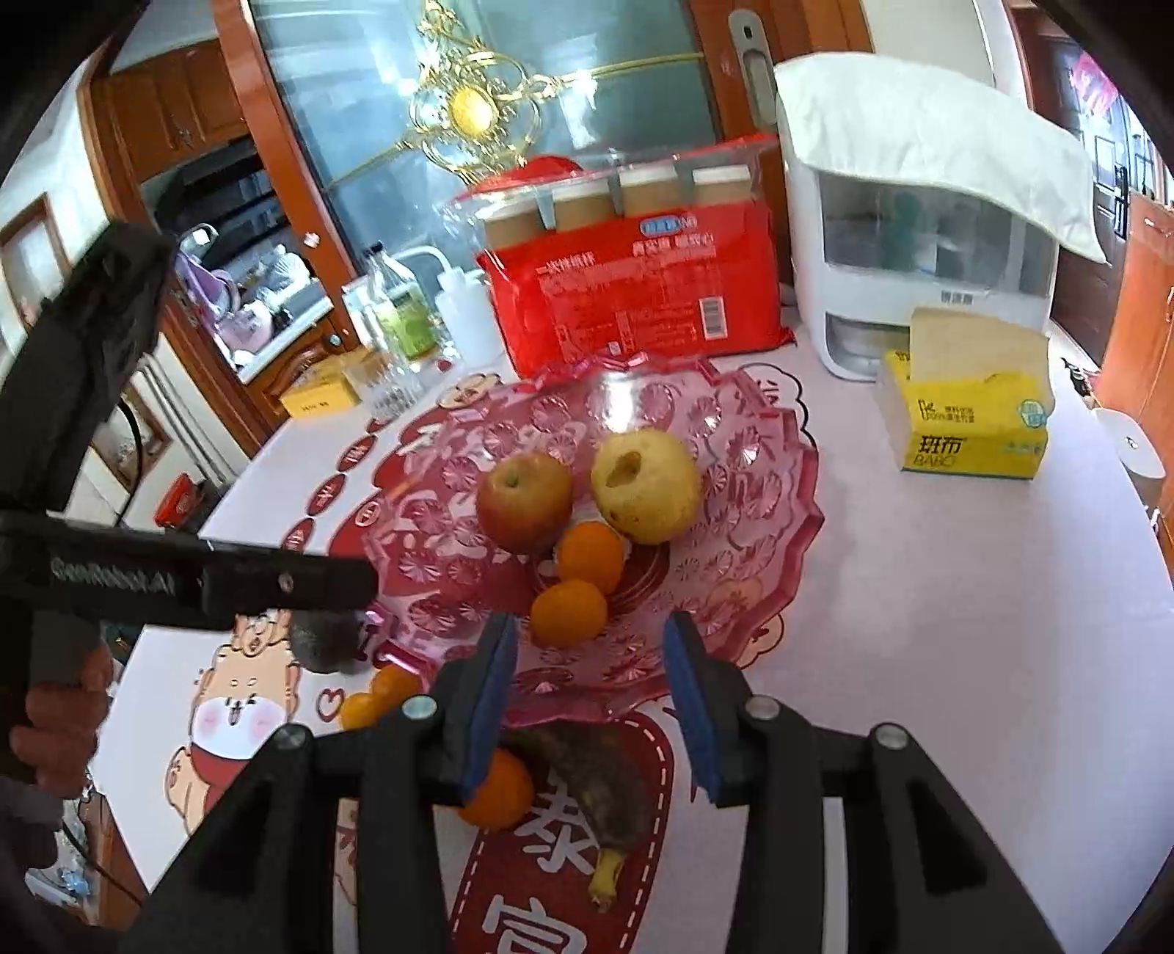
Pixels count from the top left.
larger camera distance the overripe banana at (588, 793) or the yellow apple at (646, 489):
The yellow apple.
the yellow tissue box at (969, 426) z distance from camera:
22.2 cm.
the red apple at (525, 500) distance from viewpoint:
27.4 cm.
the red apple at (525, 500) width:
6.4 cm.
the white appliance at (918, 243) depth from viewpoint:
23.3 cm.
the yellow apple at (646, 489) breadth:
6.7 cm.
